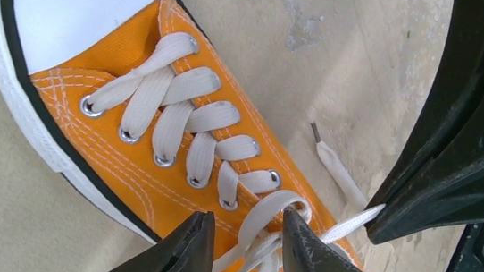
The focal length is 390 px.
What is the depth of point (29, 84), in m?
0.141
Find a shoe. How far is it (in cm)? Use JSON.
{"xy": [137, 115], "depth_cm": 14.9}
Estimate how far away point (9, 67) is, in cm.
13.9
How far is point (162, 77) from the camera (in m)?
0.151
